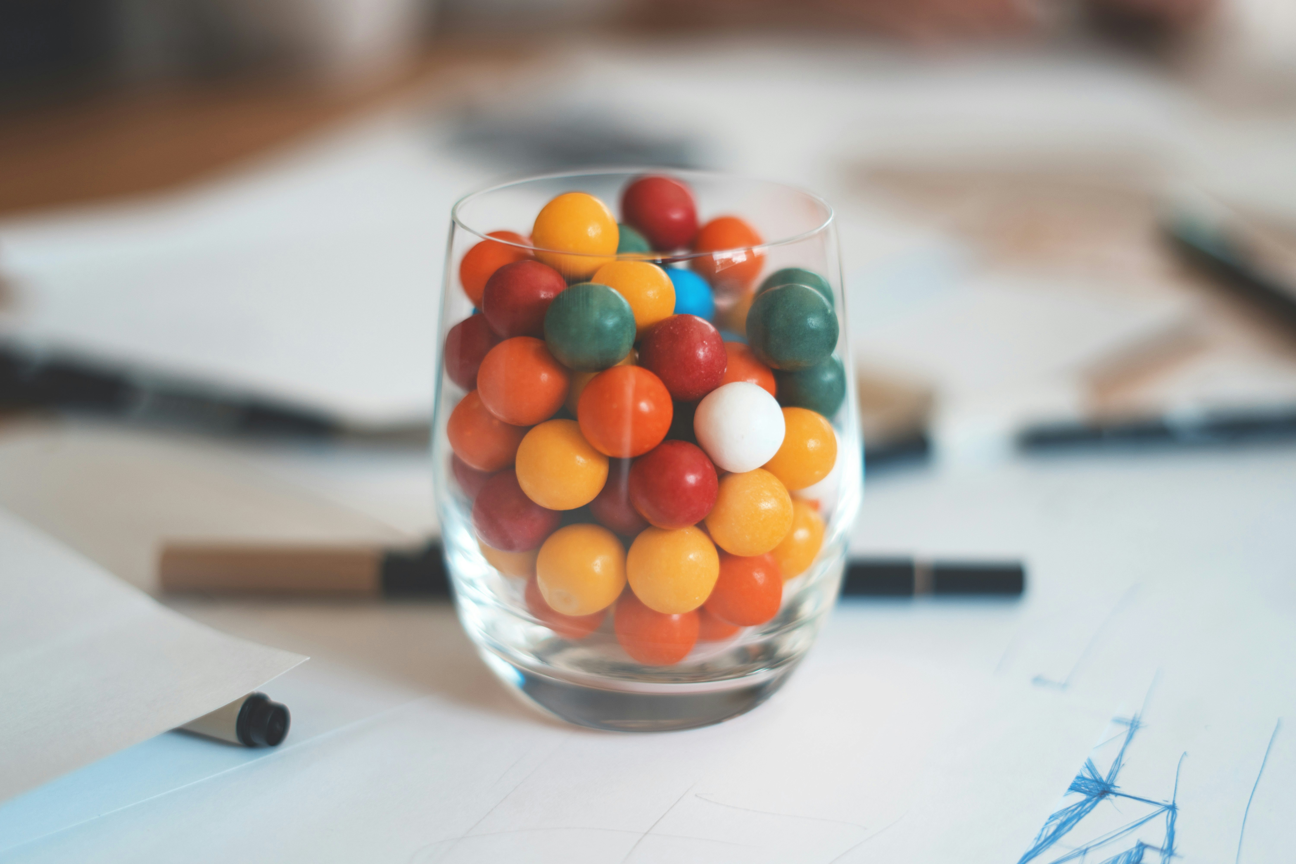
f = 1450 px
Operator: ok so the red candy at [673, 485] and the surface at [926, 485], which one is further away from the camera in this shot
Robot: surface at [926, 485]
Operator: If you measured from the camera, would the tan pen barrel or the clear glass tumbler be closer?
Robot: clear glass tumbler
Operator: Distance of the yellow candy at [581, 569] from the lens in cm? Roughly is fine. Just the number.
Robot: 24
Operator: How far are the surface at [615, 706] and the yellow candy at [581, 569] from each other in cm? Roughly is fine. Just the number.
Robot: 3
Operator: How far is the round candy ball at [791, 328] from where the picture was taken in cm? Roughly is fine. Just the number.
Robot: 24
